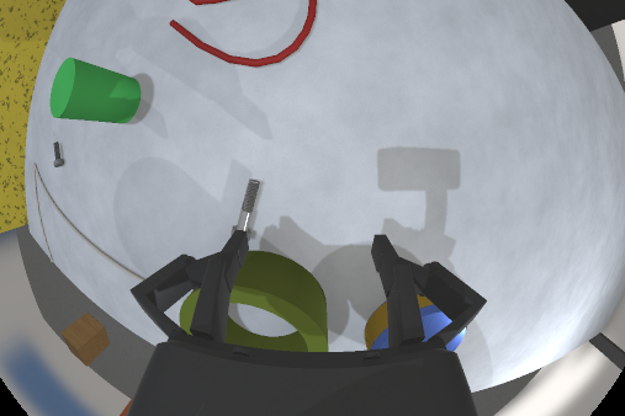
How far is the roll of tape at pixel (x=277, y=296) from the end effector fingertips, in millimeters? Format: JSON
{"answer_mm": 35}

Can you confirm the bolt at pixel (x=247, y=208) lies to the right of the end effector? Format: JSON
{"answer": false}

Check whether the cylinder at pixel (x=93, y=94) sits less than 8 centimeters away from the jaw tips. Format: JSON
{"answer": false}

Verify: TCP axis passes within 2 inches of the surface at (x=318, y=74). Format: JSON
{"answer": false}

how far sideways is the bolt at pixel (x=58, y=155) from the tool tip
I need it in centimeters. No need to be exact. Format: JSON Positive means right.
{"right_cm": -30}

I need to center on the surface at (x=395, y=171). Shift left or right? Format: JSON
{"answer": "right"}

